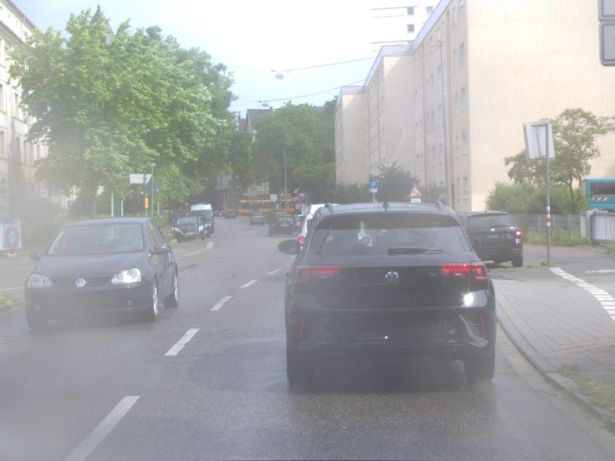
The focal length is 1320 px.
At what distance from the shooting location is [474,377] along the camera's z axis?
1038 cm

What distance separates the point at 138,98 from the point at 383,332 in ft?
165

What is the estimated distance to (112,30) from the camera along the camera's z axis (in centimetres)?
5970

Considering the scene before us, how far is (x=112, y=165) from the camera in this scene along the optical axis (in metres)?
58.7

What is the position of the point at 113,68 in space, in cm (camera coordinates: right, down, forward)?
(-881, -729, 5970)

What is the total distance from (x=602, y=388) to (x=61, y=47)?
2127 inches

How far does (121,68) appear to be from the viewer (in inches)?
2383

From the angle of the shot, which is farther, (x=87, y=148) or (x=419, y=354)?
(x=87, y=148)

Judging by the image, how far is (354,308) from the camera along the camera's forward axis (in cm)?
1040

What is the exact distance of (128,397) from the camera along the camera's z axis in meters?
10.6

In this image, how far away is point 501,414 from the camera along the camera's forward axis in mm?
10314

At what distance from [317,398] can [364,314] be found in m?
0.76

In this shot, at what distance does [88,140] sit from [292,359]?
169ft

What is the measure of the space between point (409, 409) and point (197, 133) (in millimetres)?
53077

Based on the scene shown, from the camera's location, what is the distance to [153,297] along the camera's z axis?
58.6ft

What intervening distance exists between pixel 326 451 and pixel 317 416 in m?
2.03

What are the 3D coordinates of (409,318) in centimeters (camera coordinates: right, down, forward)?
(81, 69, 1038)

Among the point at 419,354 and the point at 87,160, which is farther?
the point at 87,160

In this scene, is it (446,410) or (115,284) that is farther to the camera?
(115,284)

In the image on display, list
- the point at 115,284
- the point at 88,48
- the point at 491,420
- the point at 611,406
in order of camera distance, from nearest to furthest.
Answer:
the point at 611,406 → the point at 491,420 → the point at 115,284 → the point at 88,48

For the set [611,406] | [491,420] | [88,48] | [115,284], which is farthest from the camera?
[88,48]

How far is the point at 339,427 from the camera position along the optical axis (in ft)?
32.5

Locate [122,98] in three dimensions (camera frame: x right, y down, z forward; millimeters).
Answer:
(-8436, -5950, 59891)
